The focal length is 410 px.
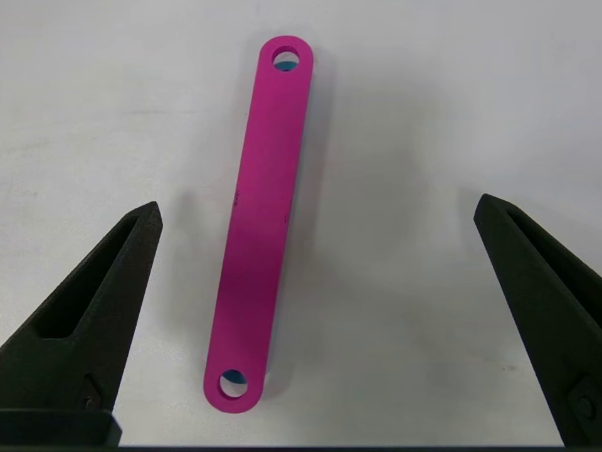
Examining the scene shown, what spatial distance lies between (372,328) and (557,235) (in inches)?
2.98

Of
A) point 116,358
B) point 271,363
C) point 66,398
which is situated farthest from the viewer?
point 271,363

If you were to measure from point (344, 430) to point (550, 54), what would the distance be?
0.16 m

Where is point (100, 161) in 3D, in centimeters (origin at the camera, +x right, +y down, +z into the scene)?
(-7.9, -2.6, 15.8)

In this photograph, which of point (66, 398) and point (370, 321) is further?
point (370, 321)

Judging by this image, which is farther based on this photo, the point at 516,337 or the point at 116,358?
the point at 516,337

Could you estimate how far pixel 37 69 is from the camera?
165mm

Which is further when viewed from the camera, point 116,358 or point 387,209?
point 387,209

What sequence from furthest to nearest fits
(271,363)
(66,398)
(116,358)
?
(271,363) > (116,358) > (66,398)

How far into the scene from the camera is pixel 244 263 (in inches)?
5.29

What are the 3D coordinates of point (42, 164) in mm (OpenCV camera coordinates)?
(-103, -24, 158)

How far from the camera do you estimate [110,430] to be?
60 mm

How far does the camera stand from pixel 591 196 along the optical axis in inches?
6.00

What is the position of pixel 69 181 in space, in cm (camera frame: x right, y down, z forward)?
(-9.1, -1.8, 15.7)

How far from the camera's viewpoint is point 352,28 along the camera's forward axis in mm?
164

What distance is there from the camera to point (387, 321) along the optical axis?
14.7 cm

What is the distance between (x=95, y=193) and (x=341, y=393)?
11.9 centimetres

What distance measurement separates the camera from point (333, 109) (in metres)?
0.16

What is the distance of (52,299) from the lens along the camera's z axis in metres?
0.08

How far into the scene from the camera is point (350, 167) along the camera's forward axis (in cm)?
15.6

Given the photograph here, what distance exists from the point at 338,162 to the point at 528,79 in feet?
0.26

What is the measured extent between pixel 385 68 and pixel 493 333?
107mm

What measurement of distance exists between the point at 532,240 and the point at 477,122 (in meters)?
0.07
